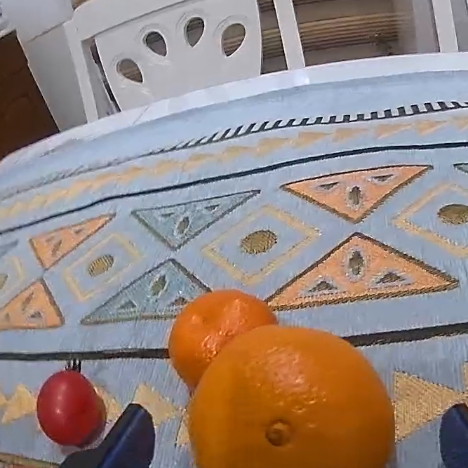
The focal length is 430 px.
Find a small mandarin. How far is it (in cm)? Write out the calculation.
Pixel: (217, 329)
Edge pixels: (171, 361), (254, 296)
Size in the image = sqrt((254 - 171)**2 + (361 - 296)**2) = 105 px
True size ~ 3.9 cm
Distance = focal length * true size / size in the image = 430 * 3.9 / 105 = 16.0 cm
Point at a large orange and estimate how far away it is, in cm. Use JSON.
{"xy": [291, 427], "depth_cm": 9.8}
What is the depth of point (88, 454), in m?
0.09
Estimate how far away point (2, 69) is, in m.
1.23
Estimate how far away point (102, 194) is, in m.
0.29
